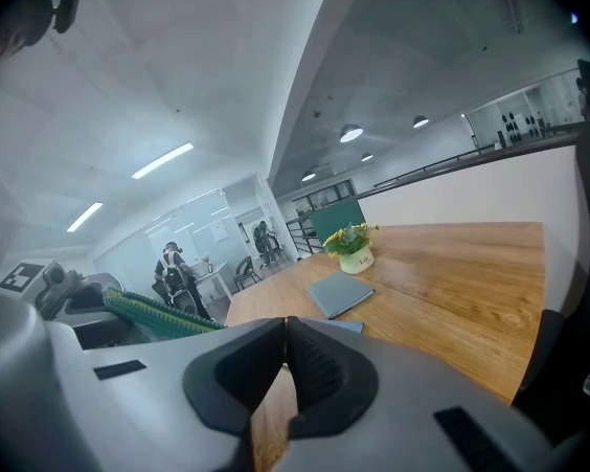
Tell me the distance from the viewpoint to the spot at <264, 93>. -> 172 centimeters
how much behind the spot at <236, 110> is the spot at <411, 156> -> 209 centimeters
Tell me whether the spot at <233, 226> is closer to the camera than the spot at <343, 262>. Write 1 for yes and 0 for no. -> 0
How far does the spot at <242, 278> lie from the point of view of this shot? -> 303 centimeters
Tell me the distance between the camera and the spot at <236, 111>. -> 248 centimeters
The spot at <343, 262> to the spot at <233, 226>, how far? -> 331 centimeters
